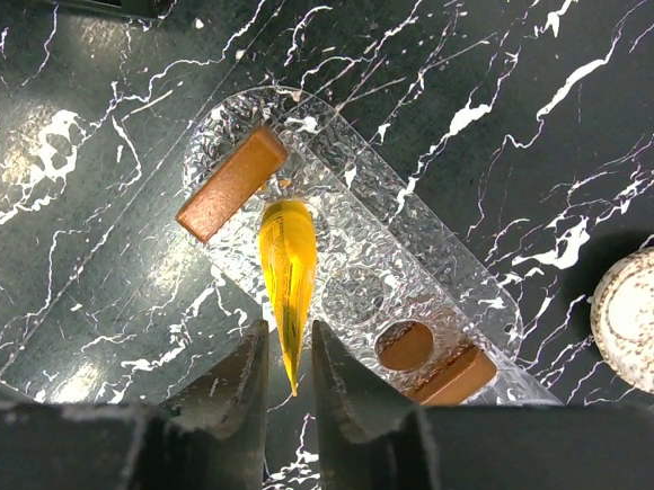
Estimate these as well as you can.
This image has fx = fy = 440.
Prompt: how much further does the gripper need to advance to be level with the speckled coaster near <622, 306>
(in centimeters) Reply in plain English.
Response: The approach-axis offset between the TCP and the speckled coaster near <622, 306> is 11.3cm.

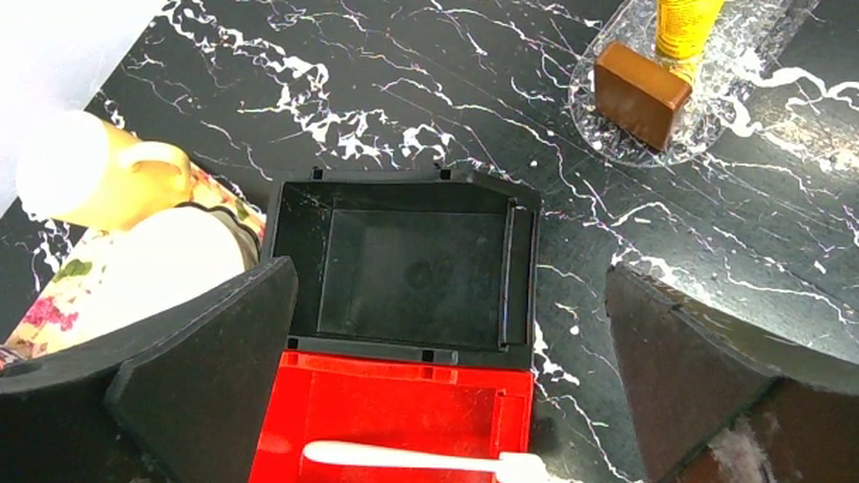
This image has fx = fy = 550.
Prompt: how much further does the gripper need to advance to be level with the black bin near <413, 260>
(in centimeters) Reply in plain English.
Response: The approach-axis offset between the TCP and the black bin near <413, 260> is 15.7cm.

